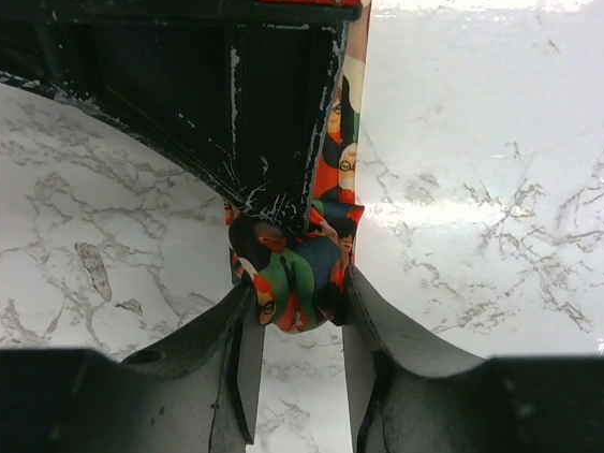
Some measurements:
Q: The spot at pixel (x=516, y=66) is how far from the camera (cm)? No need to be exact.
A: It's about 15 cm away.
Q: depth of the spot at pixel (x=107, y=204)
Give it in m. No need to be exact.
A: 0.16 m.
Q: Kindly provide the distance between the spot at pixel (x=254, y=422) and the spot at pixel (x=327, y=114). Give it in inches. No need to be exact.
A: That's roughly 3 in.
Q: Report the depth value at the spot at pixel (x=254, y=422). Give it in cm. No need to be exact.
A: 11 cm, roughly.
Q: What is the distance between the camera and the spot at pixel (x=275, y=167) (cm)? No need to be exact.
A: The camera is 13 cm from the spot at pixel (x=275, y=167).
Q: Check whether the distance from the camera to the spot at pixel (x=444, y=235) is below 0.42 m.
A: yes
